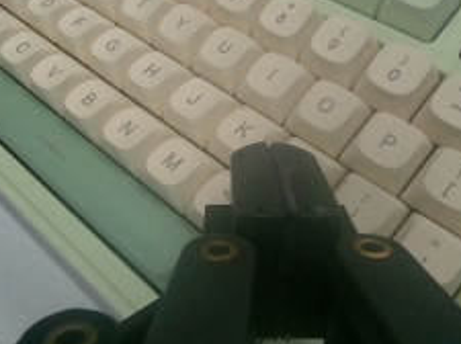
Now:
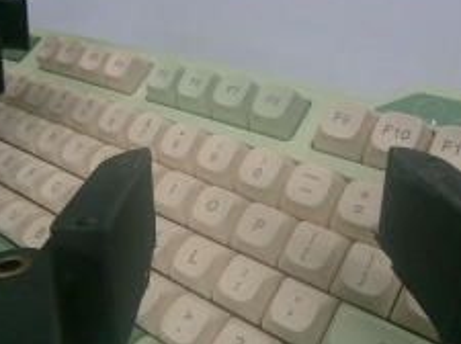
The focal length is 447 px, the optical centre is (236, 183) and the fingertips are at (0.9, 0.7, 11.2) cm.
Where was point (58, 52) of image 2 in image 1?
out of view
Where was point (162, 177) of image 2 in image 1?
[259, 57]
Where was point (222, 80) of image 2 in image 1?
out of view
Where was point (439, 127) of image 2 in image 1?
out of view
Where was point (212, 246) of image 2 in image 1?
[319, 157]
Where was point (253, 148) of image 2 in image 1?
[383, 43]
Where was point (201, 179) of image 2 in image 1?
[307, 68]
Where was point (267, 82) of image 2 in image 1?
out of view
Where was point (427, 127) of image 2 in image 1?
out of view
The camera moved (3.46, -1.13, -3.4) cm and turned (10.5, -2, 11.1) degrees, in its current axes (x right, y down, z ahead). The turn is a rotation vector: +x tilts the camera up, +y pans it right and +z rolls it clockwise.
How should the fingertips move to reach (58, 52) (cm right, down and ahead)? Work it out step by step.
In image 1: out of view, so can't triangulate
Estimated depth: about 23.2 cm
Right of the camera = (x - centre x) * depth / focal length = (58 - 236) * 23.2 / 447 = -9.2 cm
Down from the camera = (y - centre y) * depth / focal length = (52 - 183) * 23.2 / 447 = -6.8 cm
Offset = (right, down, depth) - fingertips = (-9.2, -6.8, 23.2) - (0.9, 0.7, 11.2) = (-10.1, -7.5, 12.0) cm
Between the fingers? no
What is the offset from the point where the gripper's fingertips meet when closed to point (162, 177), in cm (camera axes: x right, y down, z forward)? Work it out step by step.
In image 1: (259, 57)
Lens distortion: small
Without the rotation = (259, 57) rotated by (-10.5, 2, -11.1) degrees = (257, 138)
Disparity in x = 257 - 162 = 95 px
Pixels from centre = 257 - 236 = 21 px
Depth = (focal length * move right - pixels from centre * move ahead) / disparity = (447 * 3.46 - 21 * (-3.4)) / 95 = (1546.62 - (-71.4)) / 95 = 1618.02 / 95 = 17.0 cm
Right of the camera = (x - centre x) * depth / focal length = (162 - 236) * 17.0 / 447 = -2.8 cm
Down from the camera = (y - centre y) * depth / focal length = (177 - 183) * 17.0 / 447 = -0.2 cm
Offset = (right, down, depth) - fingertips = (-2.8, -0.2, 17.0) - (0.9, 0.7, 11.2) = (-3.7, -0.9, 5.8) cm
Between the fingers? no
